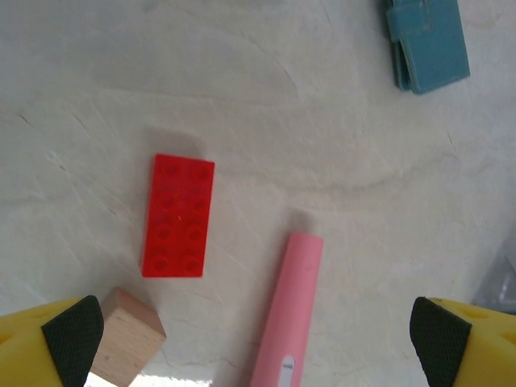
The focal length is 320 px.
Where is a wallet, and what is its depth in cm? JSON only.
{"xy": [431, 44], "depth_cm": 22.8}
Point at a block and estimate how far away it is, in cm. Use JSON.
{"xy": [125, 334], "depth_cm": 14.5}
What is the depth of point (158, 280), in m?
0.18
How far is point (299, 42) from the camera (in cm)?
21.1
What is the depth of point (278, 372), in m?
0.18
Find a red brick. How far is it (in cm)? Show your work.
Location: (178, 217)
Endpoints: (171, 278), (184, 157)
Apparent size = √((184 - 171)² + (278 - 157)²) = 122 px
Actual size ≈ 6.3 cm
Distance = focal length × actual size / apparent size = 320 × 6.3 / 122 = 16.5 cm
